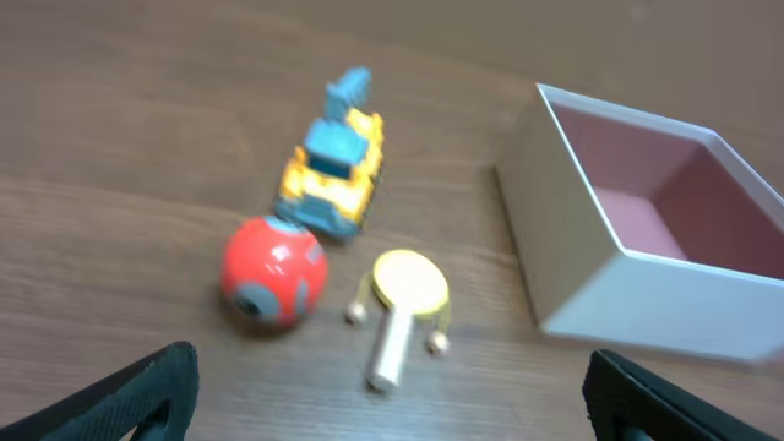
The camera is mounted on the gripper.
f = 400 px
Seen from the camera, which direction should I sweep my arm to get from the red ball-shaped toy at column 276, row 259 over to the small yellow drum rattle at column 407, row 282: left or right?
right
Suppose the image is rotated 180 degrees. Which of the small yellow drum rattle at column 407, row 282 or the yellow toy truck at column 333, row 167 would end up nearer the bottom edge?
the yellow toy truck
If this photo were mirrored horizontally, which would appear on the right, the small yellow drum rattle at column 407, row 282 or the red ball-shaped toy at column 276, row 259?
the red ball-shaped toy
